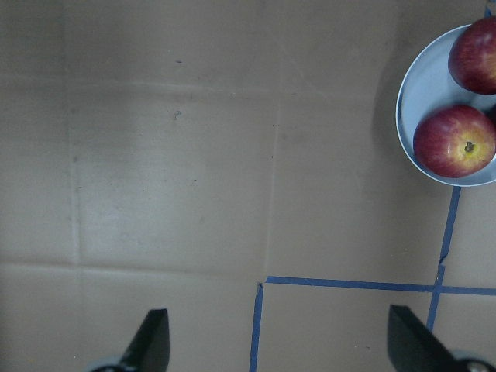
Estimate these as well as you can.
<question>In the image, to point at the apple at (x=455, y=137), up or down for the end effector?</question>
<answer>Up</answer>
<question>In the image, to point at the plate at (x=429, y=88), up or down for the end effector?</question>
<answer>Up</answer>
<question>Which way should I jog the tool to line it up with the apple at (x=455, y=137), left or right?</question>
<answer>Right</answer>
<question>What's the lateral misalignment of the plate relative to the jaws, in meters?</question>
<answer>0.198 metres to the right</answer>
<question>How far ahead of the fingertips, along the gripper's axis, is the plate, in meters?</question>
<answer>0.272 metres</answer>
